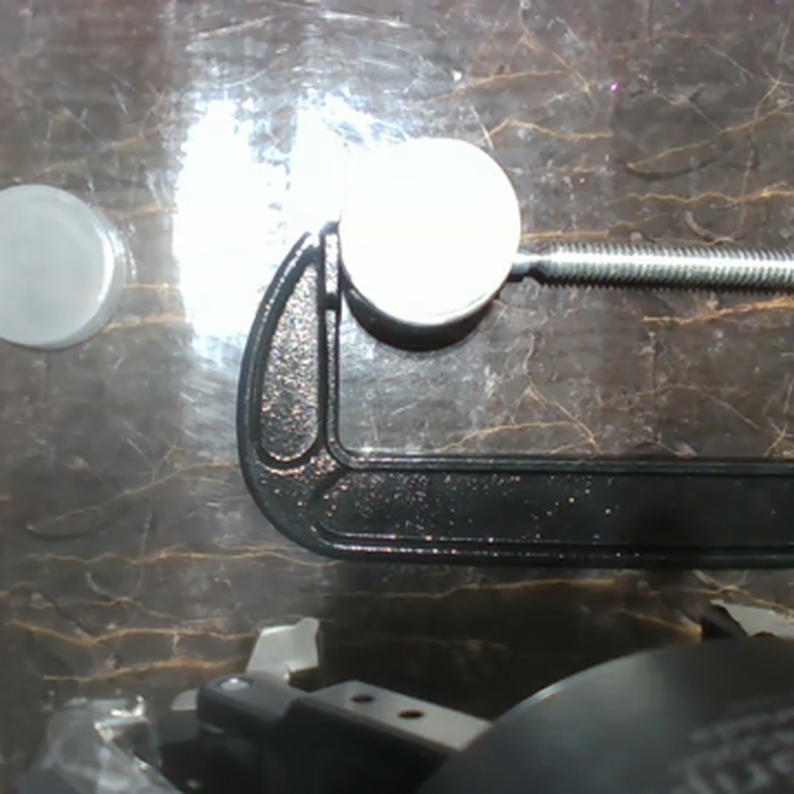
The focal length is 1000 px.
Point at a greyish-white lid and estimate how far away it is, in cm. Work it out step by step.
Location: (40, 254)
Edge pixels: (3, 338), (74, 196)
Size in the image = sqrt((74 - 3)^2 + (338 - 196)^2) = 159 px
Real size ≈ 6.4 cm
Distance = focal length * real size / size in the image = 1000 * 6.4 / 159 = 40.3 cm
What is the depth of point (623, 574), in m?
0.422
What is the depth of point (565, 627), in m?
0.422
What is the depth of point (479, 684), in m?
0.423
